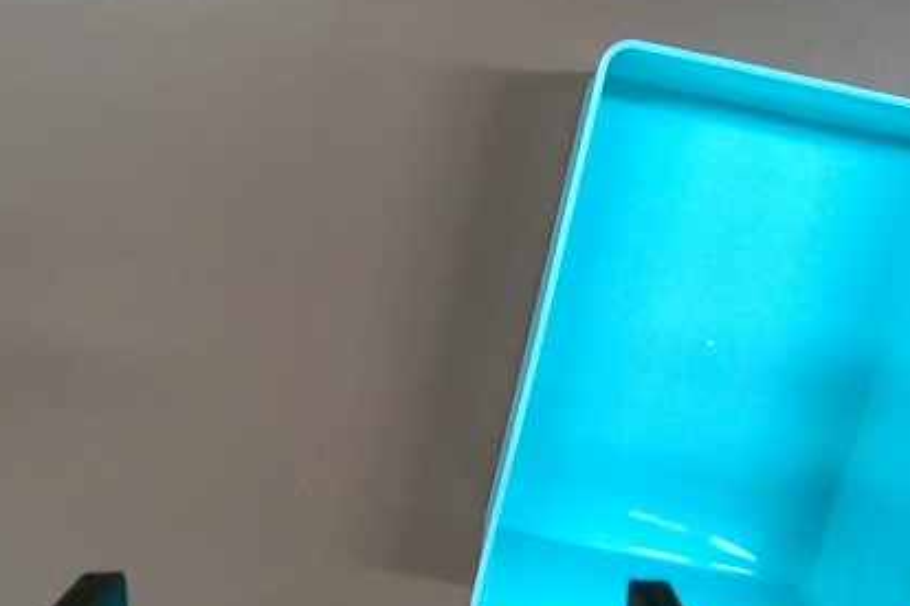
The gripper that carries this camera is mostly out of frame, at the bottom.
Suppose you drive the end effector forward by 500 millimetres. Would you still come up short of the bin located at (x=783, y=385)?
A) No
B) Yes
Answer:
A)
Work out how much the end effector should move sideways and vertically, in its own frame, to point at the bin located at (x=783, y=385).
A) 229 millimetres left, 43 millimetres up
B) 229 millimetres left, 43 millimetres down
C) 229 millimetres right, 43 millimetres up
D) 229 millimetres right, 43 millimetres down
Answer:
D)
